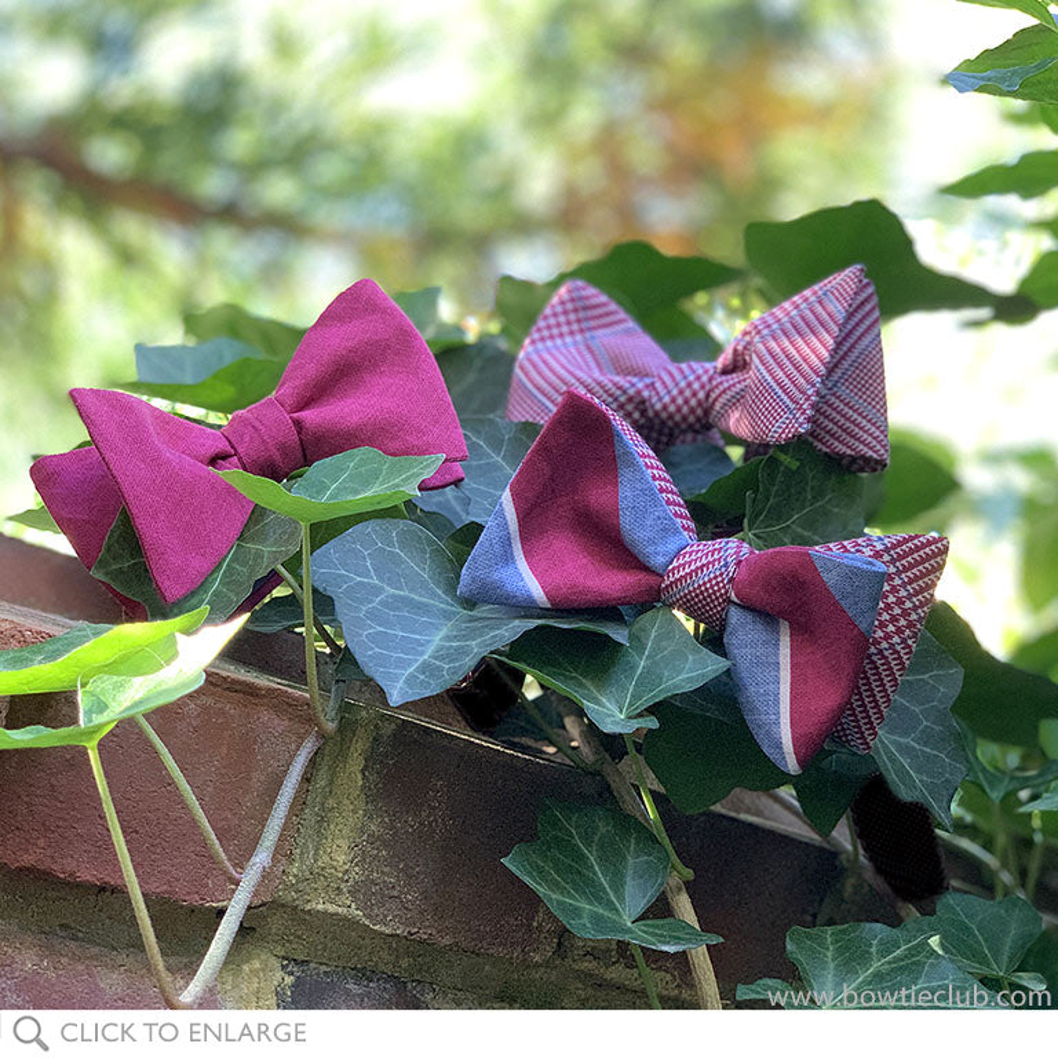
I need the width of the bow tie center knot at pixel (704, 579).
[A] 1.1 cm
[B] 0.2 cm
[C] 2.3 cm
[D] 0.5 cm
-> [C] 2.3 cm
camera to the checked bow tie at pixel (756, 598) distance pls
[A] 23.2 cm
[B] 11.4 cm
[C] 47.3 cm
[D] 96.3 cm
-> [C] 47.3 cm
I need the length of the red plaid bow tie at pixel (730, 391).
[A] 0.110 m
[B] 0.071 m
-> [A] 0.110 m
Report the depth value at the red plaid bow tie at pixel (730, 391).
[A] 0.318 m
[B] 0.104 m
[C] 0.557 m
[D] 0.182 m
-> [C] 0.557 m
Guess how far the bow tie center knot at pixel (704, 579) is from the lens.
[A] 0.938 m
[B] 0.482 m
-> [B] 0.482 m
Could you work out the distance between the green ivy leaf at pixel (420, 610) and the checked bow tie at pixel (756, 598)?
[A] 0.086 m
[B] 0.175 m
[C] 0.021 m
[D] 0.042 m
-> [A] 0.086 m
